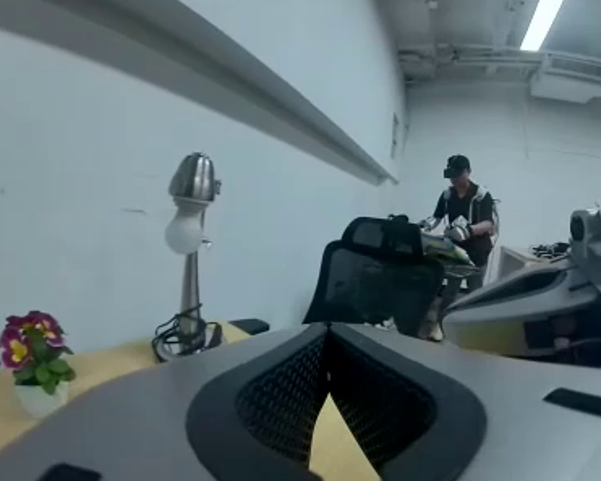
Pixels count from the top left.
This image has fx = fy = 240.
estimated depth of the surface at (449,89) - 285.0cm
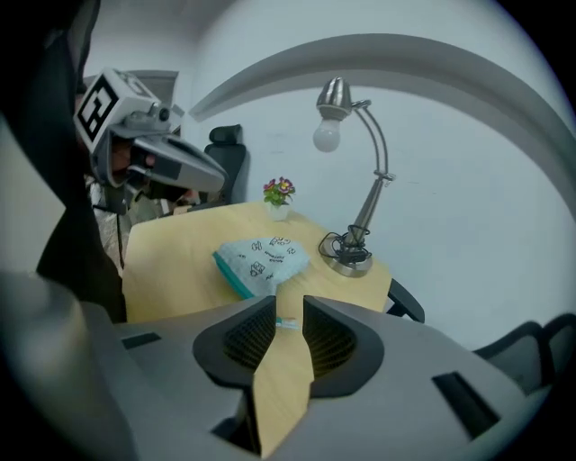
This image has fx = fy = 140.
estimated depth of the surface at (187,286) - 21.2cm
